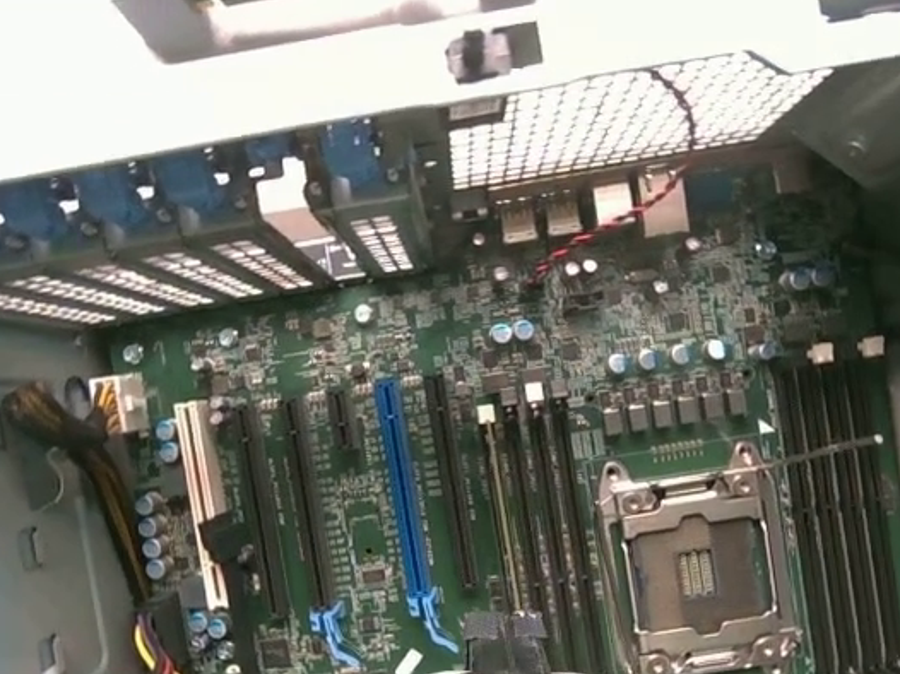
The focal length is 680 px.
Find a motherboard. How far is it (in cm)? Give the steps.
Location: (625, 449)
Endpoints: (147, 567), (894, 464)
Size in pixels = sqrt((894 - 147)^2 + (567 - 464)^2) = 754 px
True size ≈ 31.9 cm
Depth = focal length * true size / size in pixels = 680 * 31.9 / 754 = 28.8 cm
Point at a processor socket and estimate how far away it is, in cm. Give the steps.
Location: (697, 534)
Endpoints: (683, 475), (717, 671)
Size in pixels = sqrt((717 - 683)^2 + (671 - 475)^2) = 199 px
True size ≈ 8.4 cm
Depth = focal length * true size / size in pixels = 680 * 8.4 / 199 = 28.7 cm
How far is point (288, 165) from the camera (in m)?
0.177
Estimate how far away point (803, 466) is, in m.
0.280
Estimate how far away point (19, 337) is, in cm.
24.2
